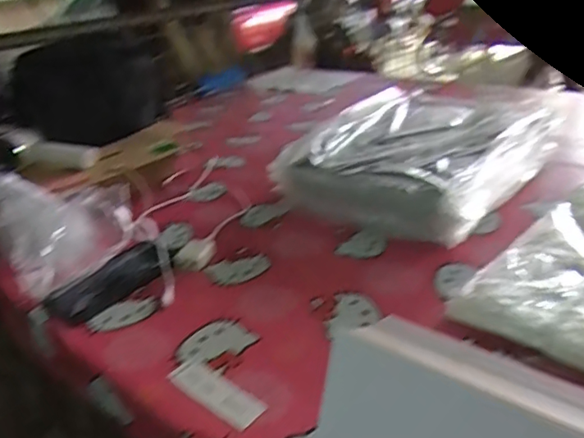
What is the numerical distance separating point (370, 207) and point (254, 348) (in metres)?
0.270

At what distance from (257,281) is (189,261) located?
93 mm

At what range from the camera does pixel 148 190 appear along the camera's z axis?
0.881 m

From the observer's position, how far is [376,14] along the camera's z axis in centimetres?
203.5

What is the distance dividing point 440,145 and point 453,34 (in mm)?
1706

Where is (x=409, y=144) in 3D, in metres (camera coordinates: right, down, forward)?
(0.181, -0.114, 0.825)

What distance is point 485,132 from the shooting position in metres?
0.811

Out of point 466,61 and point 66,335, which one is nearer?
point 66,335

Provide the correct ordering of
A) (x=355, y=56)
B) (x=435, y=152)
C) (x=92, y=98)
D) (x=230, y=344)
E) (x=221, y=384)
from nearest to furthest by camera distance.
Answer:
(x=221, y=384)
(x=230, y=344)
(x=435, y=152)
(x=92, y=98)
(x=355, y=56)

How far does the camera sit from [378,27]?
210.2cm

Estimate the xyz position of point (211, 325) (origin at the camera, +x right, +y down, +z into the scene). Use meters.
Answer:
(-0.089, 0.117, 0.585)

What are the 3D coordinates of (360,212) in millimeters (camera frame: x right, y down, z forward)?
(93, -8, 732)

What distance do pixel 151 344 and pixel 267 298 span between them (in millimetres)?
141

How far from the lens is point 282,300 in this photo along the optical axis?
61.5 centimetres

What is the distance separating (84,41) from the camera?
0.917m

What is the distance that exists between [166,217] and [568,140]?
2.284 ft

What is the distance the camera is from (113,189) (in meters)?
0.744

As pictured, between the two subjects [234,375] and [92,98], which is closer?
[234,375]

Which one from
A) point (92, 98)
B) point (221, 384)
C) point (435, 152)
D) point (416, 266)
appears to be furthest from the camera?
point (92, 98)

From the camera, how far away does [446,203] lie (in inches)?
26.00

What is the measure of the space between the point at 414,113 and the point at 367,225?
0.993 feet

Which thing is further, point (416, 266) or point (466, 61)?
point (466, 61)

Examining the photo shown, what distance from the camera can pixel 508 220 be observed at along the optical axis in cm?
74.6
